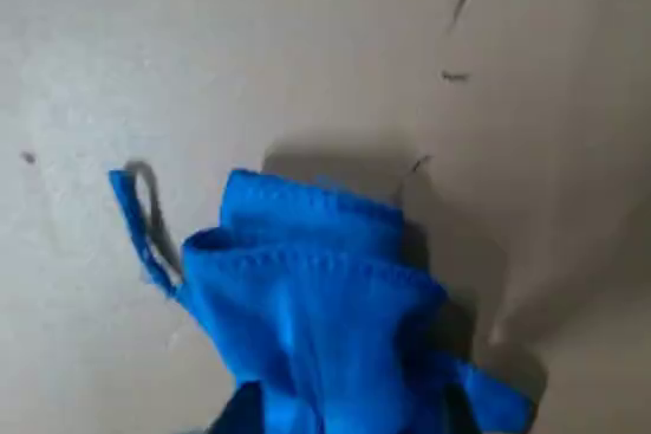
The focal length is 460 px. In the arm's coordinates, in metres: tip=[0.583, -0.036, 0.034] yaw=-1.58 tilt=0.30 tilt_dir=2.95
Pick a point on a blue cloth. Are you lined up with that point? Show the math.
Blue cloth: at (303, 296)
Spot straight below the gripper: (354, 398)
Offset right in the image ≈ -0.012 m
Offset up in the image ≈ 0.046 m
Image right, in the arm's axes = (cos(yaw), sin(yaw)) = (cos(-1.58), sin(-1.58)) = (-0.009, -1.000)
Image up, in the arm's axes = (-sin(yaw), cos(yaw)) = (1.000, -0.009)
Move = offset right × image right + offset up × image up = -0.012 × (-0.009, -1.000) + 0.046 × (1.000, -0.009) = (0.046, 0.012) m
New position = tip + move = (0.583, -0.036) + (0.046, 0.012) = (0.629, -0.024) m
Distance to move = √(0.046² + 0.012²) = 0.048 m
Lined up (within 0.02 m)? 0.048 ≥ 0.02, so no
